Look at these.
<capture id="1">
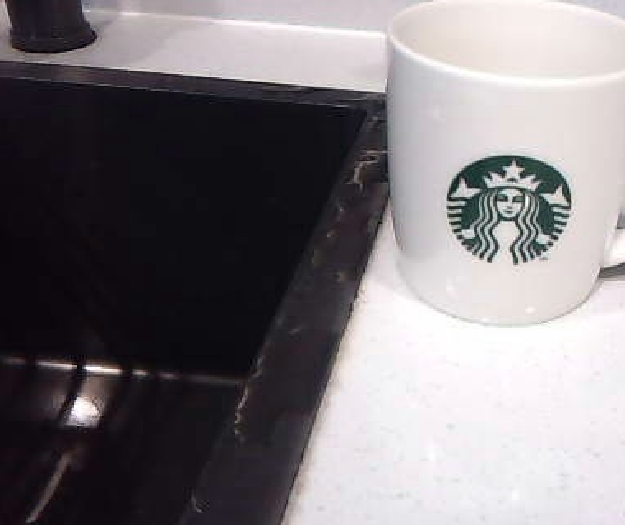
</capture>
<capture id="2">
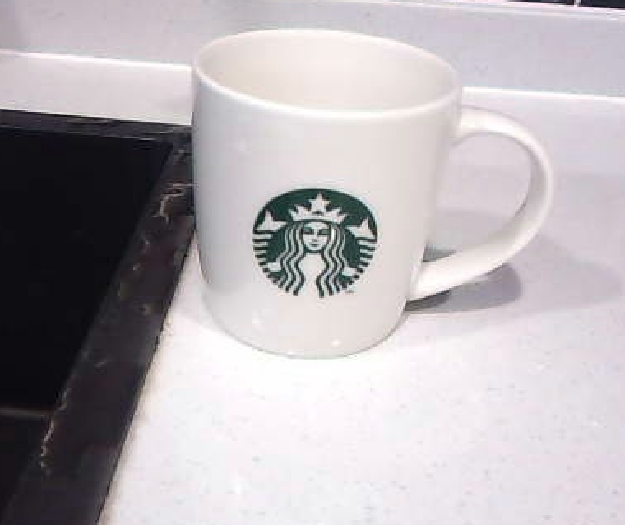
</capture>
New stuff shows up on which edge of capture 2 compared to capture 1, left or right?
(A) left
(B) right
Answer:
B
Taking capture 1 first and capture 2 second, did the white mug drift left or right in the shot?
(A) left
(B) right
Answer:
A
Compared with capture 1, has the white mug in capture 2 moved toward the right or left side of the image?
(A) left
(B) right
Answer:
A
